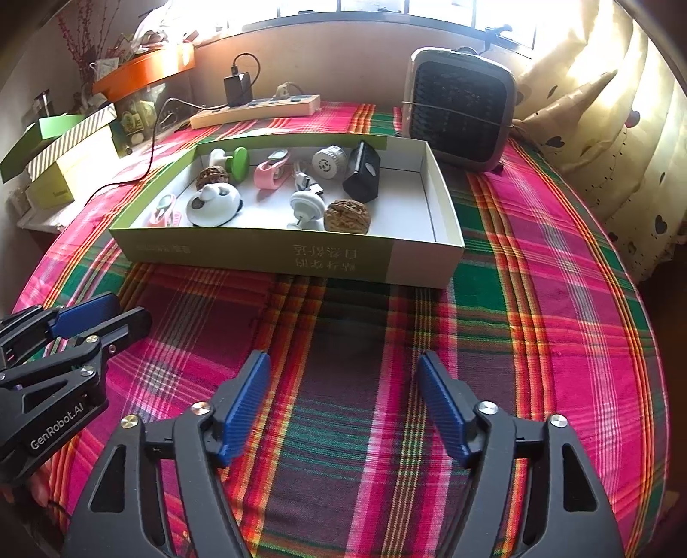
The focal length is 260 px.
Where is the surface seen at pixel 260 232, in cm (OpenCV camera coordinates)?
(-4.0, -2.7, 12.5)

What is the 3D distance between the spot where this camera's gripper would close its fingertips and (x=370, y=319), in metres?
0.03

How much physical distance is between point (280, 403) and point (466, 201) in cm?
21.7

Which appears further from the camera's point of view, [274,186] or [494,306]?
[274,186]

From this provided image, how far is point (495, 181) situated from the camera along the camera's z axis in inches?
9.54

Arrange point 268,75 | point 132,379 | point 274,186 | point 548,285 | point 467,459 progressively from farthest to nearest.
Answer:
point 268,75, point 274,186, point 548,285, point 132,379, point 467,459

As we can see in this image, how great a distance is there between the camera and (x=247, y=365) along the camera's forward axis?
0.10 m

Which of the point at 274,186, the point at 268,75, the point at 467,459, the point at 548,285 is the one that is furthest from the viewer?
the point at 268,75

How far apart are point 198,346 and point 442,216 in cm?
16.6

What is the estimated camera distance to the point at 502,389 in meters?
0.11

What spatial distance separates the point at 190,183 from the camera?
9.05 inches

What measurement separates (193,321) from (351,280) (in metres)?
0.10

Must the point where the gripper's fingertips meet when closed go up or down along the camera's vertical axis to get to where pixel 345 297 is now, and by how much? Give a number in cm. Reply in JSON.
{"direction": "up", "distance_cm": 3.1}

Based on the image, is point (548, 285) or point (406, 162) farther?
point (406, 162)

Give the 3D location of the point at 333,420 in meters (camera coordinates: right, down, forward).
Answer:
(-0.003, 0.059, 0.107)

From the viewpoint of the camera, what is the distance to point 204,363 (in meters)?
0.12

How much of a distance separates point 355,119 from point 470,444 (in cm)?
43.0

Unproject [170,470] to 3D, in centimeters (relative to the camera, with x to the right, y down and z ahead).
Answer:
(-8.2, 8.8, 8.4)

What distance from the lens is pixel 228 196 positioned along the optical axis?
181mm

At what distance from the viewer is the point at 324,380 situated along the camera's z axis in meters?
0.12

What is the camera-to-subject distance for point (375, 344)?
12.9cm

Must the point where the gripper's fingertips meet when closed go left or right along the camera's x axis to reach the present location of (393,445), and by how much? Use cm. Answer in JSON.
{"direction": "right", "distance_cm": 2.1}

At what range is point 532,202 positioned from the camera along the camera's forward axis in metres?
0.22

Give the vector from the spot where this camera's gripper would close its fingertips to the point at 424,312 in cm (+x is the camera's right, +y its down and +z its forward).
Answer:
(4.4, -2.3, 1.1)

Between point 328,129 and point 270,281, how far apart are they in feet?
0.89

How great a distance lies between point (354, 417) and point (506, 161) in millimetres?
376

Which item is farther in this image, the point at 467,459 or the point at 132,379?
the point at 132,379
